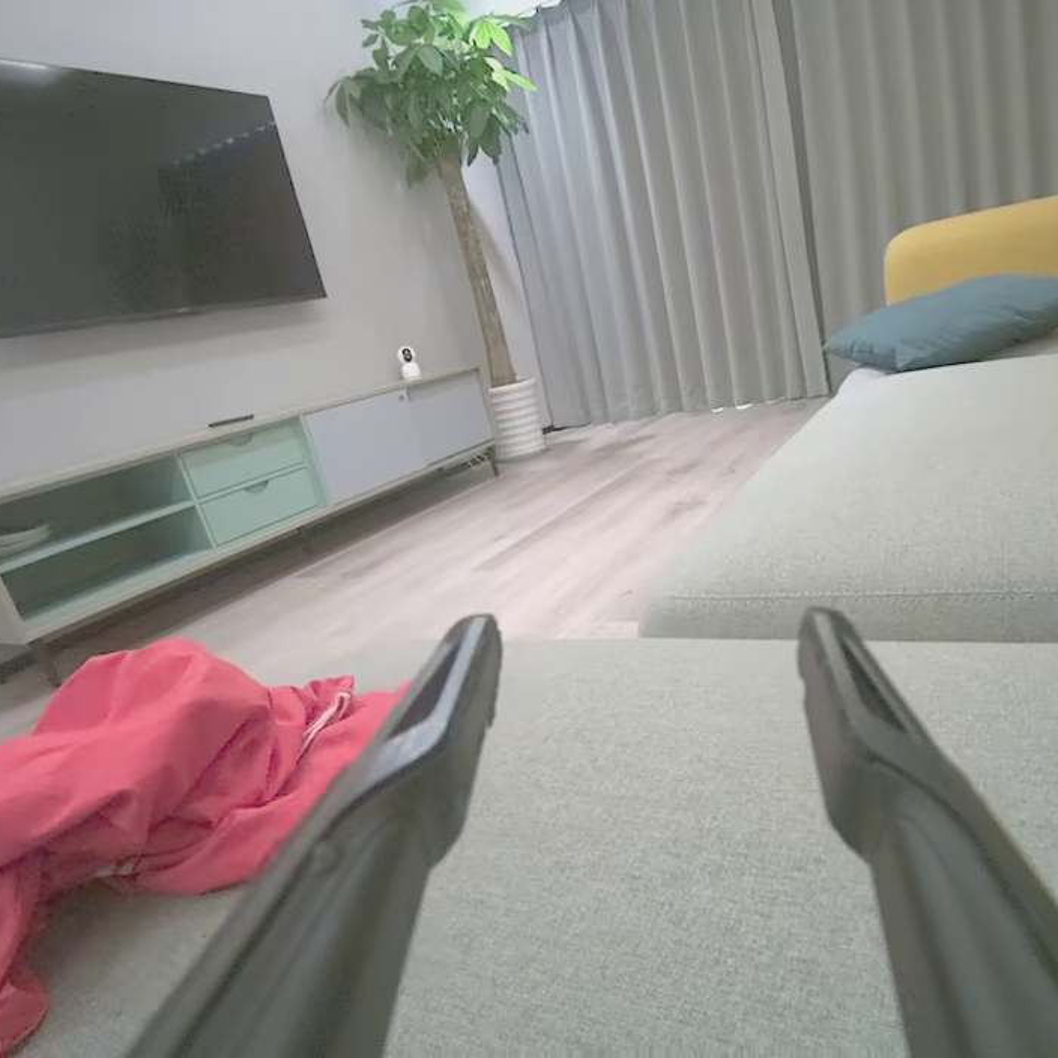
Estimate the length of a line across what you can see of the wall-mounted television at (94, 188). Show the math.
Real span ≈ 72.6 cm
Endpoints: (80, 69), (111, 320)
Span in pixels = sqrt((111 - 80)^2 + (320 - 69)^2) = 253 px
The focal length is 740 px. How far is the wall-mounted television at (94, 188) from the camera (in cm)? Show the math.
Distance from the camera = focal length * real span / span in pixels = 740 * 72.6 / 253 = 212.3 cm
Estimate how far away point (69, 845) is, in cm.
31.5
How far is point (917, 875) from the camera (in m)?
0.069
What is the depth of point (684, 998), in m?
0.237
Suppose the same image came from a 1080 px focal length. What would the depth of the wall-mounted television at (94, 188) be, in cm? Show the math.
Distance from the camera = focal length * real span / span in pixels = 1080 * 72.6 / 253 = 309.9 cm
